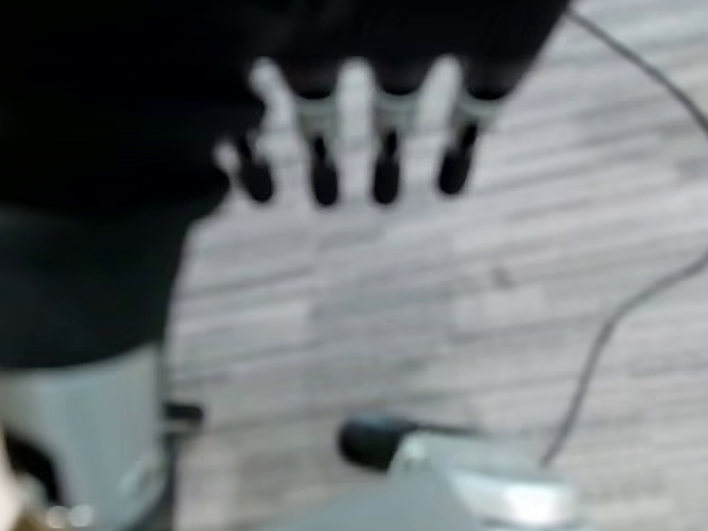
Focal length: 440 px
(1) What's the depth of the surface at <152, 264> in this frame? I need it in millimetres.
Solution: 91 mm
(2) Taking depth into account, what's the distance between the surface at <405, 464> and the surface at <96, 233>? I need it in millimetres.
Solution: 254 mm
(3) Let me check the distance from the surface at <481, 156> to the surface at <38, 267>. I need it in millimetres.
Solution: 702 mm
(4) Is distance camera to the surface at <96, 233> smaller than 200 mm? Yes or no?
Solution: yes
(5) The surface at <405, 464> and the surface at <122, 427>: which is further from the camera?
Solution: the surface at <405, 464>
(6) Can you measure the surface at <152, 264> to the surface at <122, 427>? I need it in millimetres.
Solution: 53 mm
